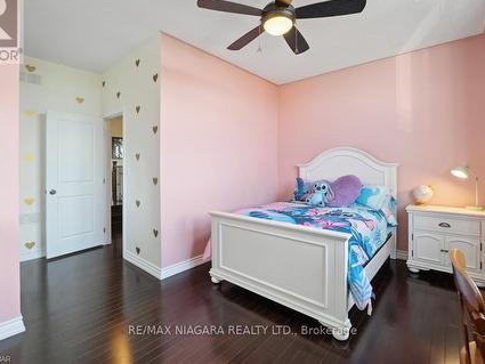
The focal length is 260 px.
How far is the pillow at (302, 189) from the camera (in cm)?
375.2
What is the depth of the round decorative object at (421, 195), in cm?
307.4
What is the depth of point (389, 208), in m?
3.199
